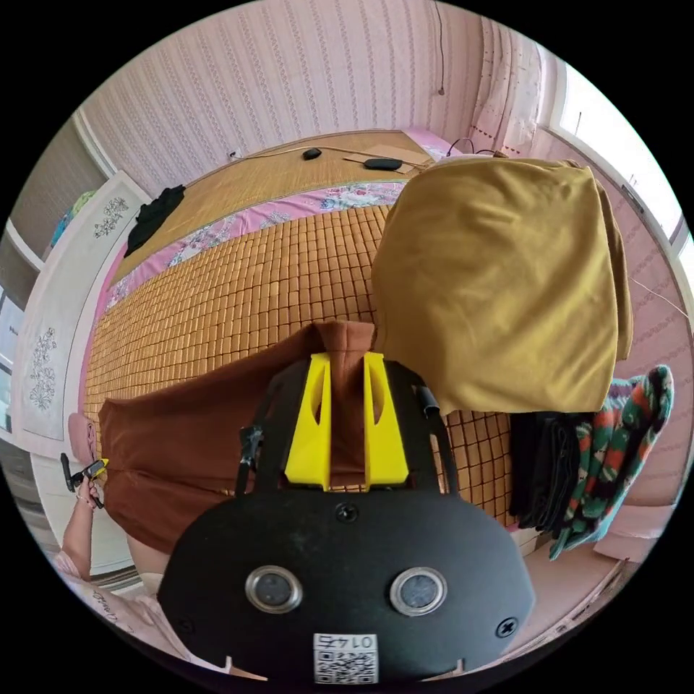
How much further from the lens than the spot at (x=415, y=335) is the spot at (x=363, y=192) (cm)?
39.0 centimeters

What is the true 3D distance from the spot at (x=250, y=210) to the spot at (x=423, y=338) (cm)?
87.3 centimeters

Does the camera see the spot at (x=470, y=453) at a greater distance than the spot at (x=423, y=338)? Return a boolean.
True

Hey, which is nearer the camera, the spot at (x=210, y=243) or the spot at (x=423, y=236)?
The spot at (x=423, y=236)

